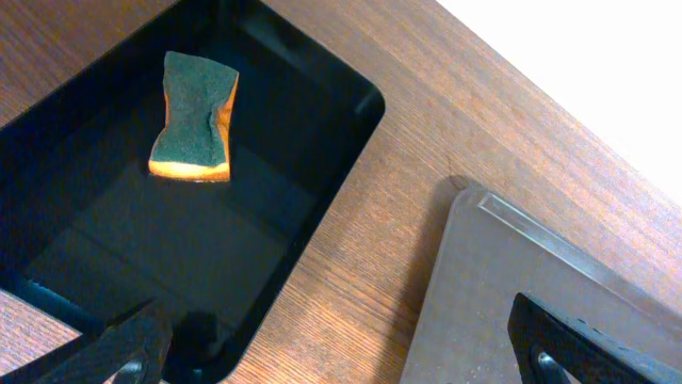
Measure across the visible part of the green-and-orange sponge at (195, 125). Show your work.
Physical span ≈ 9.7 cm
Endpoints: (187, 180), (206, 59)
Span in the image = √((206 − 187)² + (180 − 59)²) = 122 px
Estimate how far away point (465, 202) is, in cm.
36.2
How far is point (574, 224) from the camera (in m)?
0.418
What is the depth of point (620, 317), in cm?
39.0
